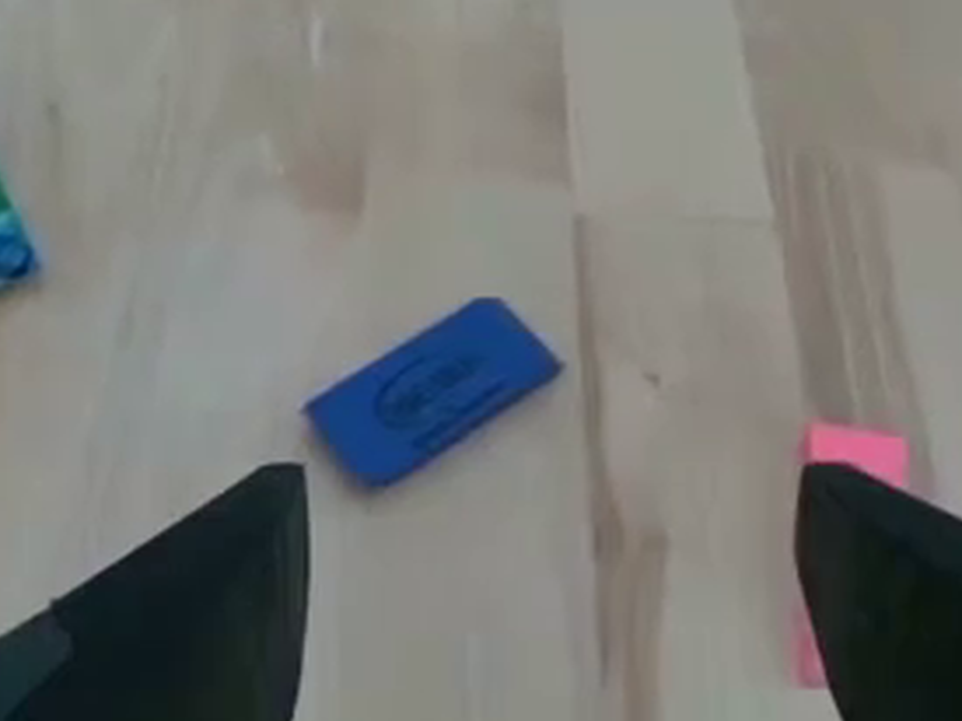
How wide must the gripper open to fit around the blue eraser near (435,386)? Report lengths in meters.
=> 0.022 m.
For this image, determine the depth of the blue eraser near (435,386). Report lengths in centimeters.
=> 21.8 cm.
